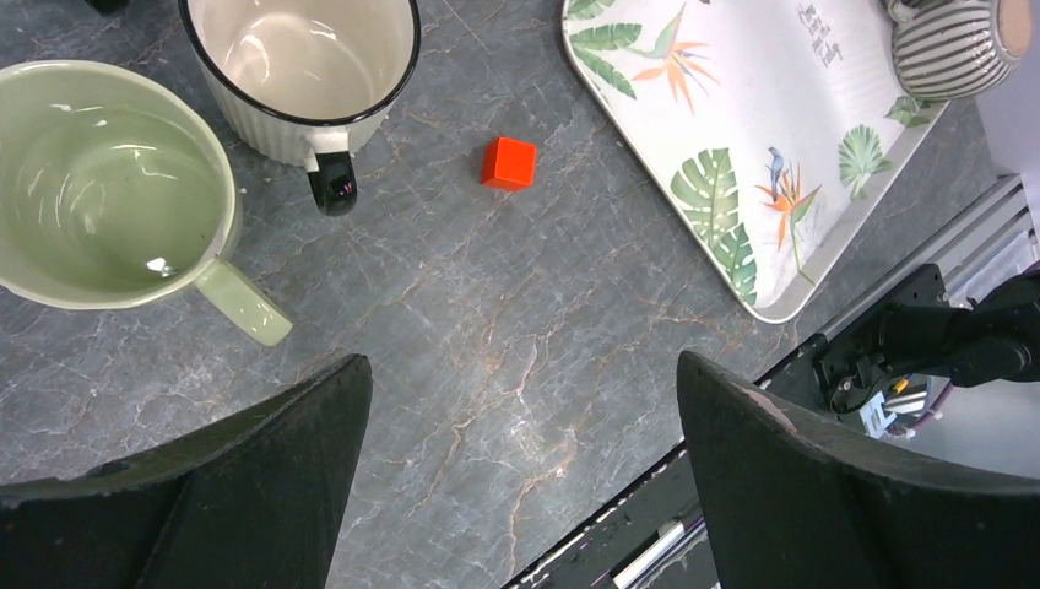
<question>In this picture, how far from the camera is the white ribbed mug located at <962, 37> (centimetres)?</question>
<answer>About 45.1 centimetres.</answer>
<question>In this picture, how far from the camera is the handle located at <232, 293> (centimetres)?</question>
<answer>About 21.2 centimetres.</answer>
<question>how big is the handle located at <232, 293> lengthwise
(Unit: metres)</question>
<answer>I'd put the handle located at <232, 293> at 0.040 metres.</answer>
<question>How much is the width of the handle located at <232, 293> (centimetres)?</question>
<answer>Roughly 1.6 centimetres.</answer>
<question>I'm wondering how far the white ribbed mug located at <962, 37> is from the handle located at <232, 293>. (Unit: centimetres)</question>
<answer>Close to 59.0 centimetres.</answer>
